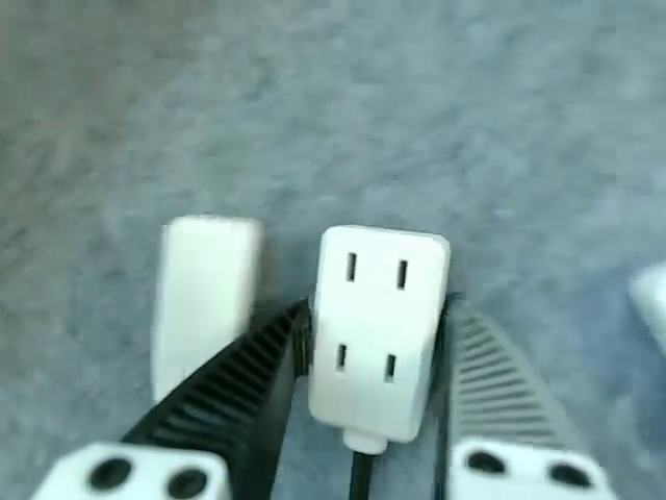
> I'd like to know the distance between the white outlet block at 376,272 and the spot at pixel 539,172. Answer in a sentence.
distance from the white outlet block at 376,272 to the spot at pixel 539,172 is roughly 4.5 cm
> Report the depth value at the white outlet block at 376,272. Answer in a sentence.
The distance between the camera and the white outlet block at 376,272 comes out to 11.2 cm.
> Which object, the spot at pixel 138,200 or the spot at pixel 626,184, has more distance to the camera? Answer in a sentence.
Of the two, the spot at pixel 138,200 and the spot at pixel 626,184, the farther is the spot at pixel 138,200.
> the spot at pixel 518,53 vs the spot at pixel 74,326, which is further away
Answer in a sentence.
Seen from the camera, of the spot at pixel 518,53 and the spot at pixel 74,326 the further one is the spot at pixel 74,326.
> Give an estimate of the distance between the spot at pixel 518,53 and the spot at pixel 626,184. Answer in a sentence.
Measured point to point, the spot at pixel 518,53 and the spot at pixel 626,184 are 4.0 cm apart.
> How far off is the spot at pixel 138,200 from the spot at pixel 74,326? Reply in plain English.
Straight-line distance, the spot at pixel 74,326 to the spot at pixel 138,200: 4.7 cm.
> Between the spot at pixel 41,425 and the spot at pixel 539,172, which is nearer the lens? Answer in a sentence.
Of the spot at pixel 41,425 and the spot at pixel 539,172, the one nearer the lens is the spot at pixel 539,172.
